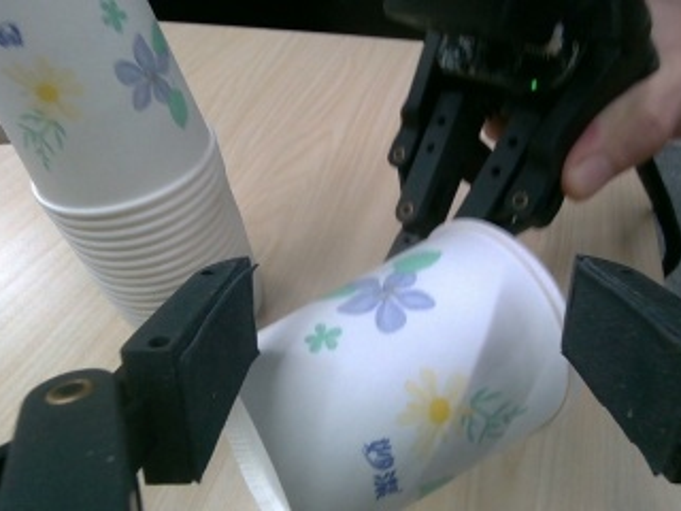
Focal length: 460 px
What's the range from the camera to the cup near (392, 320)? Answer in a sentence.
That's 104 millimetres.
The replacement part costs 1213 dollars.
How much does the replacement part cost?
1213 dollars
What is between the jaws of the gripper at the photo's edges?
A white floral paper cup
How far do you reckon the cup near (392, 320) is from the surface at (228, 331)? Tell me briefly.
About 38 millimetres.
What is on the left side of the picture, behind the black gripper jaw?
A stack of paper cups
How far from the surface at (467, 179) is the surface at (479, 101)? Answer in a sentence.
I'd say 32 millimetres.
Would the surface at (228, 331) be more than 45 millimetres from the camera in this shot? Write 1 for yes and 0 for no.
1
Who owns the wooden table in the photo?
Can't tell from the photo
